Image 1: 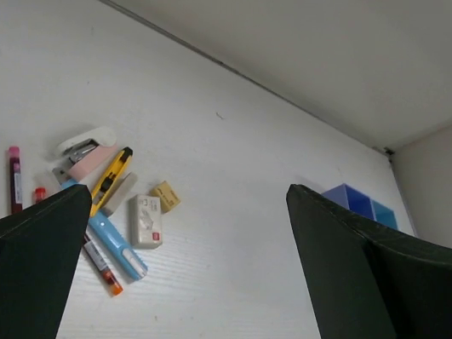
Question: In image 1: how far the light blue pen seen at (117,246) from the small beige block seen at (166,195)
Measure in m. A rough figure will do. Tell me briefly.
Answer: Around 0.09 meters, point to point.

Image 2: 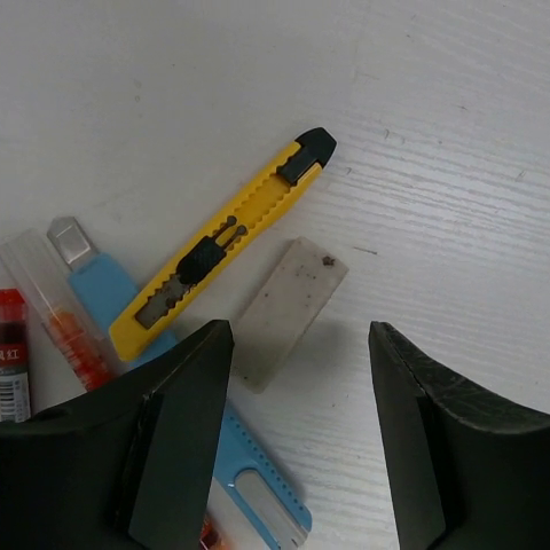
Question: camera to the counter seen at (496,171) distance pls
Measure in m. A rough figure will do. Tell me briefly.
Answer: Looks like 0.17 meters.

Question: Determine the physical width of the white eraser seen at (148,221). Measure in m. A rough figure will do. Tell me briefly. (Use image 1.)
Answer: 0.04 meters

